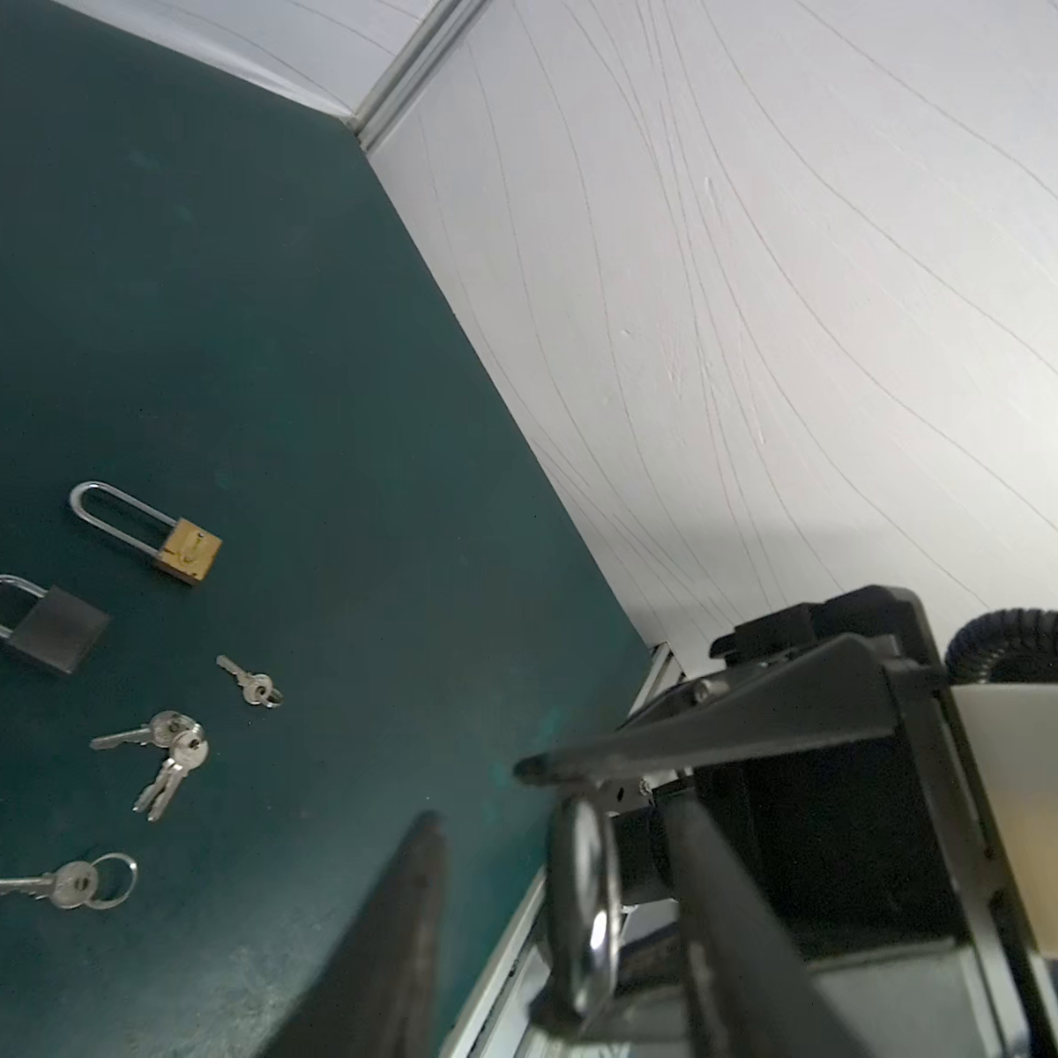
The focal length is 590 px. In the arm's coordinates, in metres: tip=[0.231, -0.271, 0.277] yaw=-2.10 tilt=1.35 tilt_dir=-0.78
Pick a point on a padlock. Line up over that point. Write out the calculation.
Padlock: pixel (582, 892)
Spot straight below the gripper: (8, 1018)
Offset right in the image ≈ 0.016 m
Offset up in the image ≈ -0.001 m
Image right, in the arm's axes = (cos(yaw), sin(yaw)) = (cos(-2.10), sin(-2.10)) = (-0.505, -0.863)
Image up, in the arm's axes = (-sin(yaw), cos(yaw)) = (0.863, -0.505)
Move = offset right × image right + offset up × image up = 0.016 × (-0.505, -0.863) + (-0.001) × (0.863, -0.505) = (-0.009, -0.013) m
Goal = tip + move = (0.231, -0.271) + (-0.009, -0.013) = (0.222, -0.284) m
Distance to move = √((-0.009)² + (-0.013)²) = 0.016 m
Already lined up (within 0.02 m)? 0.016 < 0.02, so yes
